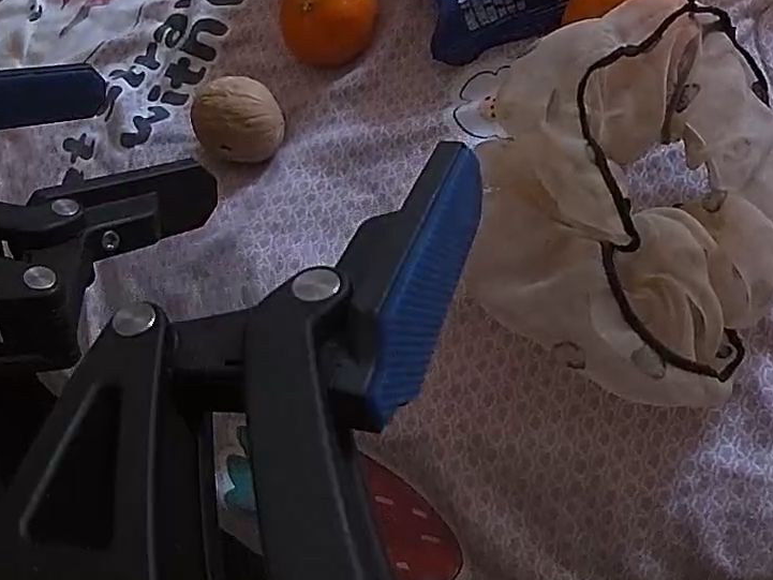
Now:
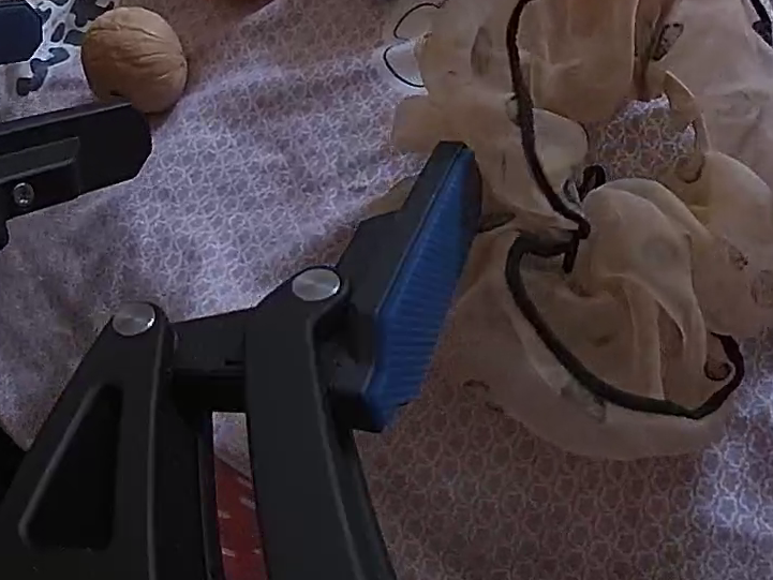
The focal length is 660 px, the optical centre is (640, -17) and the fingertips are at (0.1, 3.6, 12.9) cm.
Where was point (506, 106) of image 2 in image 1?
[584, 150]
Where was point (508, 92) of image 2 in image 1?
[582, 140]
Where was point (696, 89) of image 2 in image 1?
[707, 137]
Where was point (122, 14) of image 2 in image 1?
[231, 82]
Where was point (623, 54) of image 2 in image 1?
[655, 107]
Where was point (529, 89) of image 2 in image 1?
[595, 137]
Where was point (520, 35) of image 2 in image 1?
[586, 95]
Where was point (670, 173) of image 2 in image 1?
[692, 202]
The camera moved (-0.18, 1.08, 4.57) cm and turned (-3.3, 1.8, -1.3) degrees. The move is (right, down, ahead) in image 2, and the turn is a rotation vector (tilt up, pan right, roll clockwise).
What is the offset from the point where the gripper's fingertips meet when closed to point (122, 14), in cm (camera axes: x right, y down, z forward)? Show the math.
Same point in image 1: (231, 82)
Lens distortion: too large to triangulate
Estimated depth ~ 14.0 cm
Right of the camera ~ -14.2 cm
Down from the camera ~ 0.9 cm
Offset = (right, down, depth) - fingertips = (-14.2, 0.9, 14.0) - (0.1, 3.6, 12.9) = (-14.3, -2.7, 1.1) cm
Between the fingers? no
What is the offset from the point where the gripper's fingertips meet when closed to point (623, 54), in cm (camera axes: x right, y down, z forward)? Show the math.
Same point in image 1: (655, 107)
Lens distortion: too large to triangulate
Estimated depth ~ 12.6 cm
Right of the camera = (x - centre x) * depth / focal length = (623 - 640) * 12.6 / 660 = -0.3 cm
Down from the camera = (y - centre y) * depth / focal length = (54 - (-17)) * 12.6 / 660 = 1.4 cm
Offset = (right, down, depth) - fingertips = (-0.3, 1.4, 12.6) - (0.1, 3.6, 12.9) = (-0.4, -2.2, -0.3) cm
Between the fingers? no
